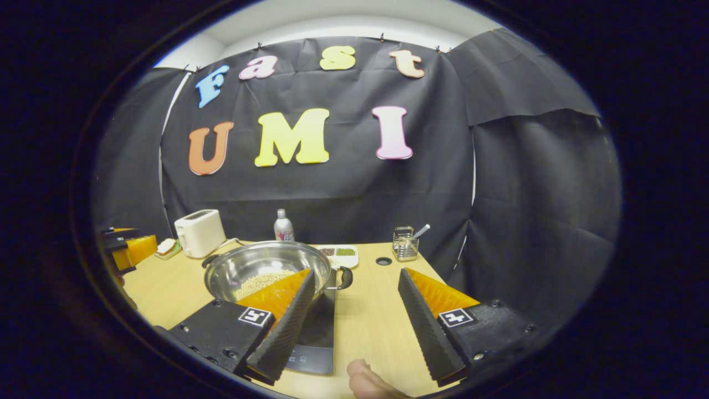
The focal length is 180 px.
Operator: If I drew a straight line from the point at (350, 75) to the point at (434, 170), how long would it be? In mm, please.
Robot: Estimated: 724 mm.
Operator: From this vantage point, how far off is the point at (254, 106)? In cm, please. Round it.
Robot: 69 cm, roughly.
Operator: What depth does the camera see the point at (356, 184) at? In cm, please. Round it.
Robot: The point at (356, 184) sits about 80 cm away.
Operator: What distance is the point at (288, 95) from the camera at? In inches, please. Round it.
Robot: It's roughly 28 in from the lens.
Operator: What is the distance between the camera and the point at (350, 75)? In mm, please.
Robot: Estimated at 715 mm.
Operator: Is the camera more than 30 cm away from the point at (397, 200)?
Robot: yes
